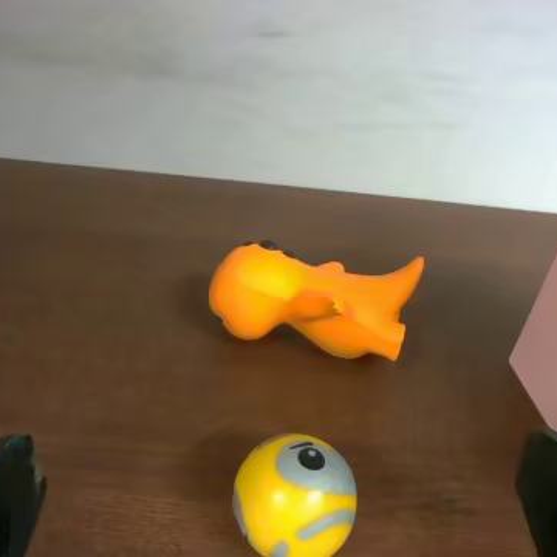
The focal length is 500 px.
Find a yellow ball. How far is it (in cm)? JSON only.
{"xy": [294, 494], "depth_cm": 21.0}
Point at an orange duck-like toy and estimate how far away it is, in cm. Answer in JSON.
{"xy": [314, 299], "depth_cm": 32.9}
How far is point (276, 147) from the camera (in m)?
0.595
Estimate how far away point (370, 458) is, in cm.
29.4
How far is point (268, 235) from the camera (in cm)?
50.9
